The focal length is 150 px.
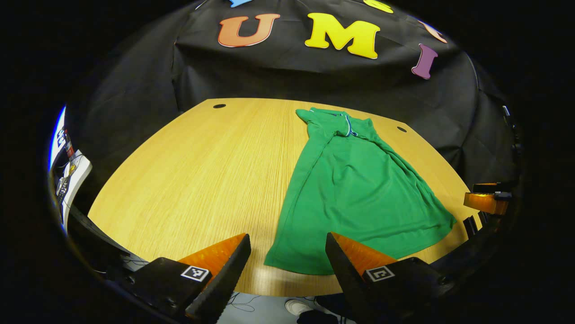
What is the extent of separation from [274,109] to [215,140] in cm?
28.0

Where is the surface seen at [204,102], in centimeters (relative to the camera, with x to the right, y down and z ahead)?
(-40.9, -34.2, 56.5)

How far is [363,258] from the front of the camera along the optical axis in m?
0.08

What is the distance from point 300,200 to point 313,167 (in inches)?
3.39

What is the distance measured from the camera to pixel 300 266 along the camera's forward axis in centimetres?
14.1

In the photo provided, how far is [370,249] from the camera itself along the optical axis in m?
0.09

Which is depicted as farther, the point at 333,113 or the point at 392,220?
the point at 333,113

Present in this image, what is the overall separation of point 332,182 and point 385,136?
334 mm

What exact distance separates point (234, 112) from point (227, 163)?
295mm

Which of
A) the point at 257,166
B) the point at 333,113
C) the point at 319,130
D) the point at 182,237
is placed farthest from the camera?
the point at 333,113

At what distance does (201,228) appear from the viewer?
0.543 ft

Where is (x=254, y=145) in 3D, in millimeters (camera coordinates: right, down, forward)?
(-78, -51, 330)

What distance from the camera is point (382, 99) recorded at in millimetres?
565

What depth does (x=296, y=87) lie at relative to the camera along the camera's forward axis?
0.59 metres

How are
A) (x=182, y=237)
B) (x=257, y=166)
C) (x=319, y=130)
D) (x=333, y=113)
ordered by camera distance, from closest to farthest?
(x=182, y=237) < (x=257, y=166) < (x=319, y=130) < (x=333, y=113)

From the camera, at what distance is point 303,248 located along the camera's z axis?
16.1 cm

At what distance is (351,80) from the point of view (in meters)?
0.52

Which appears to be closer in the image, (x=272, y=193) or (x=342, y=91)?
(x=272, y=193)

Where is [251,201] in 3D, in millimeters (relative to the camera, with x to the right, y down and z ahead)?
(-57, 68, 218)

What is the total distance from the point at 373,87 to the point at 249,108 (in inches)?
24.07

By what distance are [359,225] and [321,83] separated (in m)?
0.65

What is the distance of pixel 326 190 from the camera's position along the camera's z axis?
0.24 m
